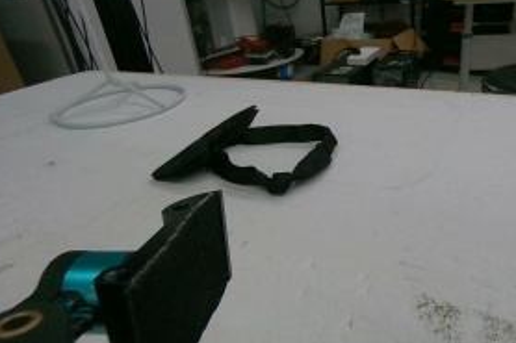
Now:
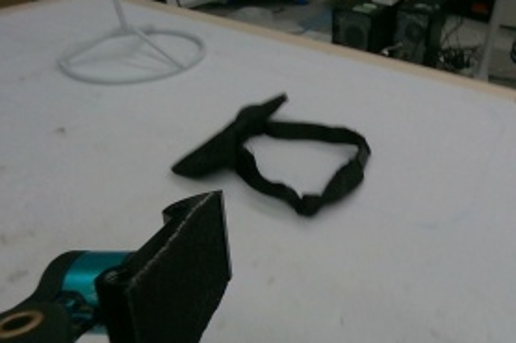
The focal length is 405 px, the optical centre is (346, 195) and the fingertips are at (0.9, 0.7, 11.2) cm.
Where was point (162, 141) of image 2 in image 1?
[144, 160]
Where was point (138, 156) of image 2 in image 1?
[121, 172]
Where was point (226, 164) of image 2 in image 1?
[202, 165]
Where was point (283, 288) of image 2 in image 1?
[256, 248]
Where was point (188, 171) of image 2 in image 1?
[166, 174]
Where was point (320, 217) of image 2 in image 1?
[291, 194]
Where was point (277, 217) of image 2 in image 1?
[250, 198]
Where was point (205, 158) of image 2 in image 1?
[181, 162]
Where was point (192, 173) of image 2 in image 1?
[170, 176]
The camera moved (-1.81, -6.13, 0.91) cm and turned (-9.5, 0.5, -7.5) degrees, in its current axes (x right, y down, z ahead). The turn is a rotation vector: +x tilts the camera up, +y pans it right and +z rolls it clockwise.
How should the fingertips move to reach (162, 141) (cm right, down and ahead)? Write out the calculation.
In image 1: (144, 160)
Lens distortion: small
Corrected for the turn = (144, 160) rotated by (9.5, -0.5, 7.5) degrees = (144, 63)
Shift in y = 63 - 141 = -78 px
Pixels from centre = 63 - 195 = -132 px
Depth = (focal length * move down - pixels from centre * move ahead) / shift = (405 * (-6.13) - (-132) * 0.91) / (-78) = (-2482.65 - (-120.12)) / (-78) = -2362.53 / (-78) = 30.3 cm
Right of the camera = (x - centre x) * depth / focal length = (162 - 346) * 30.3 / 405 = -13.8 cm
Down from the camera = (y - centre y) * depth / focal length = (141 - 195) * 30.3 / 405 = -4.0 cm
From the fingertips = (right, down, depth) - fingertips = (-13.8, -4.0, 30.3) - (0.9, 0.7, 11.2) = (-14.7, -4.7, 19.1) cm
If I closed now, would that point be between the fingertips? no
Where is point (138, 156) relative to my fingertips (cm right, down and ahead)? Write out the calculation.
In image 1: (121, 172)
Lens distortion: small
Corrected for the turn = (121, 172) rotated by (9.5, -0.5, 7.5) degrees = (119, 72)
Shift in y = 72 - 156 = -84 px
Pixels from centre = 72 - 195 = -123 px
Depth = (focal length * move down - pixels from centre * move ahead) / shift = (405 * (-6.13) - (-123) * 0.91) / (-84) = (-2482.65 - (-111.93)) / (-84) = -2370.72 / (-84) = 28.2 cm
Right of the camera = (x - centre x) * depth / focal length = (138 - 346) * 28.2 / 405 = -14.5 cm
Down from the camera = (y - centre y) * depth / focal length = (156 - 195) * 28.2 / 405 = -2.7 cm
From the fingertips = (right, down, depth) - fingertips = (-14.5, -2.7, 28.2) - (0.9, 0.7, 11.2) = (-15.4, -3.4, 17.0) cm
If I closed now, would that point be between the fingertips? no
